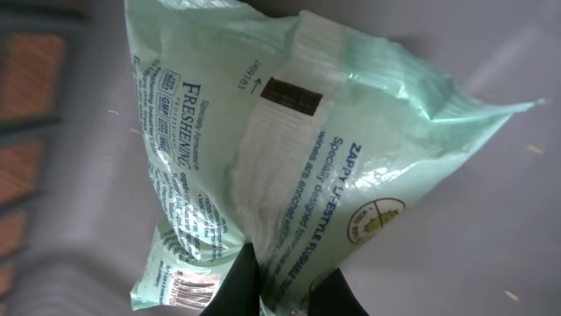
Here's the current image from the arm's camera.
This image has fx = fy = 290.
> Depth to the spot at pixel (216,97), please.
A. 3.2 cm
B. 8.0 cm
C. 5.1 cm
B.
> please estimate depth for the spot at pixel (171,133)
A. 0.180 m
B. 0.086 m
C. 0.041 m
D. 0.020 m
B.
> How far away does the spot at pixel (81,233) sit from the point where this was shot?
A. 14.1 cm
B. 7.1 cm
A.
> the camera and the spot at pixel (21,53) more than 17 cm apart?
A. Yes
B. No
B.
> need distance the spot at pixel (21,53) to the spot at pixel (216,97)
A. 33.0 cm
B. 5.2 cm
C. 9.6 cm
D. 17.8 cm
C.
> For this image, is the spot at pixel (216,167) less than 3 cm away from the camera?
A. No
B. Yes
A.
